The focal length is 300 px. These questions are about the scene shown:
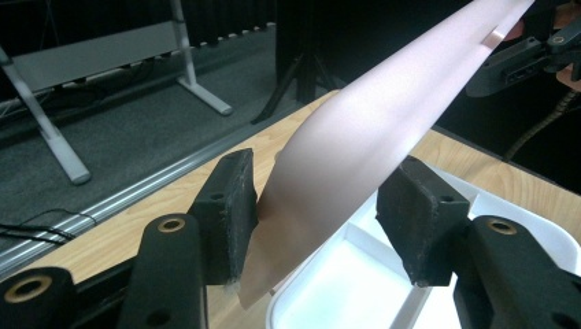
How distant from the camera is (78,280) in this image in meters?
0.323

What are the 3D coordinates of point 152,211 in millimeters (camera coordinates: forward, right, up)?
(395, -184, -62)

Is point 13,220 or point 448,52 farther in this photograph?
point 13,220

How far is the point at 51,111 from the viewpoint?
5.134 feet

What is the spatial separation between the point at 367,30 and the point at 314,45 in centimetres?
26.4

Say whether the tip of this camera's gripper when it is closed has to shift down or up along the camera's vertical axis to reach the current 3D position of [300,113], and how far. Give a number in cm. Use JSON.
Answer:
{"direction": "up", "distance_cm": 10.9}

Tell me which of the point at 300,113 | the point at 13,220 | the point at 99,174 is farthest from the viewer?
the point at 99,174

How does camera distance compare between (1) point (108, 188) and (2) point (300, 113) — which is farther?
(1) point (108, 188)

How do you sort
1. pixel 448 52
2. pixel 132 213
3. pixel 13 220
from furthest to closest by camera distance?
1. pixel 13 220
2. pixel 132 213
3. pixel 448 52

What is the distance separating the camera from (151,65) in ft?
6.633

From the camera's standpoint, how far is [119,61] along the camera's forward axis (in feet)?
4.768

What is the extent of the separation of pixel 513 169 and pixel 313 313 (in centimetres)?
46.9

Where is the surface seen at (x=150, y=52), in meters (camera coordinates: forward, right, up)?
(1.536, -0.730, 0.582)

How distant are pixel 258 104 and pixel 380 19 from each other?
79.4 cm

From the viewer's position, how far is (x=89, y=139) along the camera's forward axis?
1425 millimetres

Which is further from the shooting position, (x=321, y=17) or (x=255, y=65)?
(x=255, y=65)

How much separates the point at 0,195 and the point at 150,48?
35.61 inches

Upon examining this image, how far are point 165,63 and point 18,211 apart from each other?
129.2 centimetres

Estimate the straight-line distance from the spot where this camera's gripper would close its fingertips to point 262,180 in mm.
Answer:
338

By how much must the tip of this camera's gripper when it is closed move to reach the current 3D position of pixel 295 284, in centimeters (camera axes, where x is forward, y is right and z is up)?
(9.2, -0.6, -7.5)

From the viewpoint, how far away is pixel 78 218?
3.597 ft

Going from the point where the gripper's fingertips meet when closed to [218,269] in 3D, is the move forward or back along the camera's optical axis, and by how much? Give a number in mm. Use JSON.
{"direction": "back", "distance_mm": 37}

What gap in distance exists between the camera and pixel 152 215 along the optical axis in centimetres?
39.0

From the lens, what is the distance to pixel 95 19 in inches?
65.00

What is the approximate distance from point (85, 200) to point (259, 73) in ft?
4.250

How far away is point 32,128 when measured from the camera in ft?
4.783

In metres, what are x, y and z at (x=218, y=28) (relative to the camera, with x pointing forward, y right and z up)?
(2.301, -0.560, 1.062)
